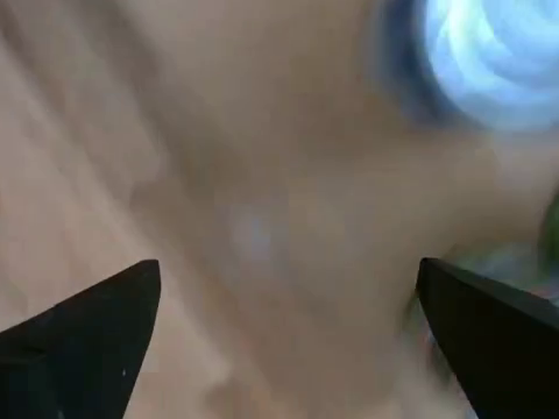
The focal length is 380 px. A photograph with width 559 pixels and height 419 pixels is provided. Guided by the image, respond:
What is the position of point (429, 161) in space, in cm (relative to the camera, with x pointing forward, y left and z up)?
(19.5, -7.5, 2.4)

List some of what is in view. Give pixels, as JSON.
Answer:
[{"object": "blurred blue-lidded tin", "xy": [509, 58]}]

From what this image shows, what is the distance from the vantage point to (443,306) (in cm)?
9.7

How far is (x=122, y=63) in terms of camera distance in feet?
0.707

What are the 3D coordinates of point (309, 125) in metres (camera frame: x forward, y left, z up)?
(0.187, -0.014, 0.041)

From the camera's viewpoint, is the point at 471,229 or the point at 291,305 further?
the point at 291,305

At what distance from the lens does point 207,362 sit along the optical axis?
0.259 meters

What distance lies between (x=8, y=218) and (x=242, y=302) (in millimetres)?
158

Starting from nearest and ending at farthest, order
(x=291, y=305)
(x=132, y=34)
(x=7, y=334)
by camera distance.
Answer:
(x=7, y=334)
(x=132, y=34)
(x=291, y=305)

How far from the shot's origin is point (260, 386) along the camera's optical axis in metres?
0.267

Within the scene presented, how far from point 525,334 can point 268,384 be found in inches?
8.88

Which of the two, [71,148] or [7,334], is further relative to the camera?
[71,148]

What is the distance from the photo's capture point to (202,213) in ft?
0.780

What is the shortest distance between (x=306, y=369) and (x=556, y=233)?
17.1 cm

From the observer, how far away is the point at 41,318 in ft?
0.222

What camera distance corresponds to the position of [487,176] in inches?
7.81

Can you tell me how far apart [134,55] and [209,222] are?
0.108m

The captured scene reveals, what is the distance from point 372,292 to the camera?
8.19 inches
